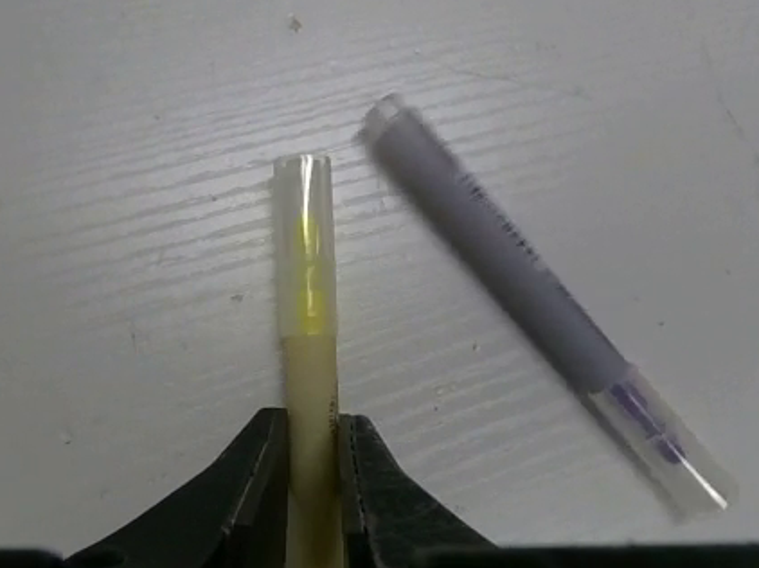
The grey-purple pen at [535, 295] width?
14mm

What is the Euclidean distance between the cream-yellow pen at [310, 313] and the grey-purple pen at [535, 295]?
51mm

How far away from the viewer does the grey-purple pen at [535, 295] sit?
159mm

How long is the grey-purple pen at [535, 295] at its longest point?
125mm

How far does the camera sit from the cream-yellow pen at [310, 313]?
150mm

